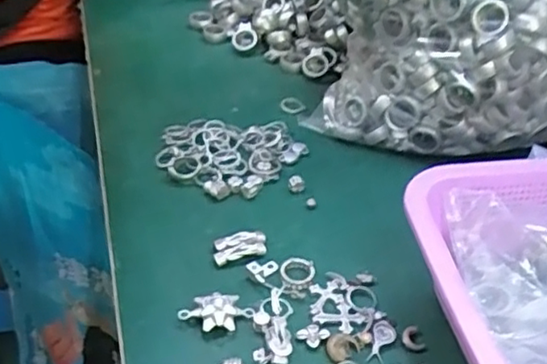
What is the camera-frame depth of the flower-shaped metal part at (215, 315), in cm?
38.9
